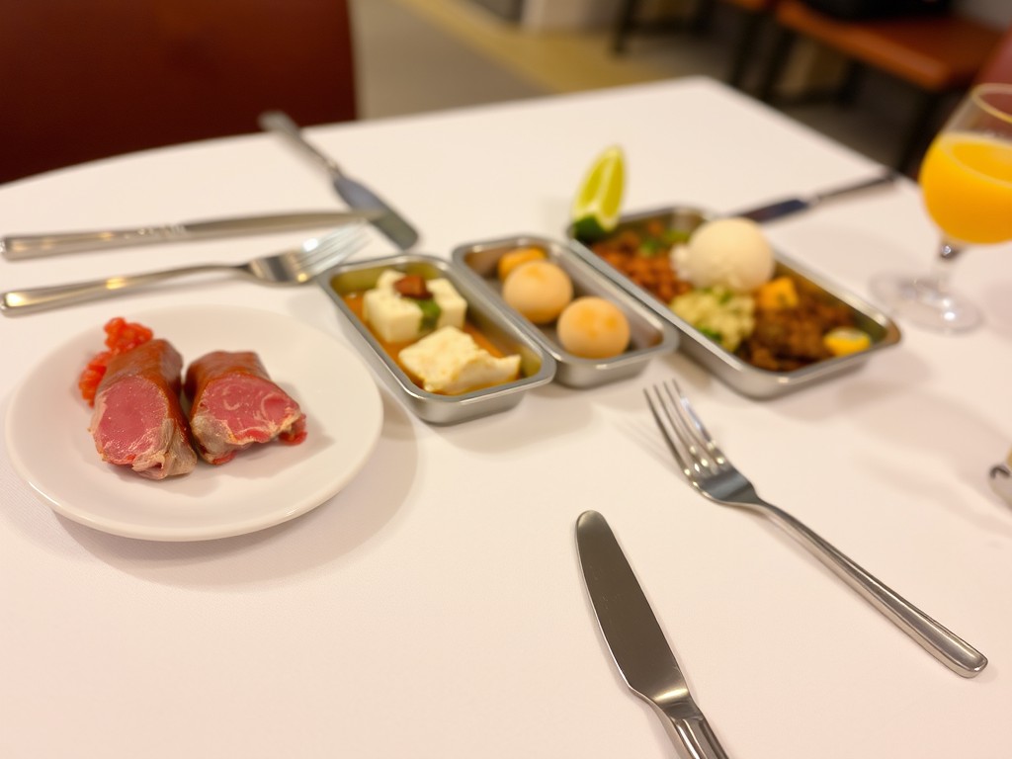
How far is the rectangular metal dish at (x=725, y=359) from where the picture was taken? Report lengths in inches. Write numbers in words.

eighteen inches

Let me know the length of the cubed cheese piece at (x=457, y=364). Report lengths in inches. Write numbers in words.

two inches

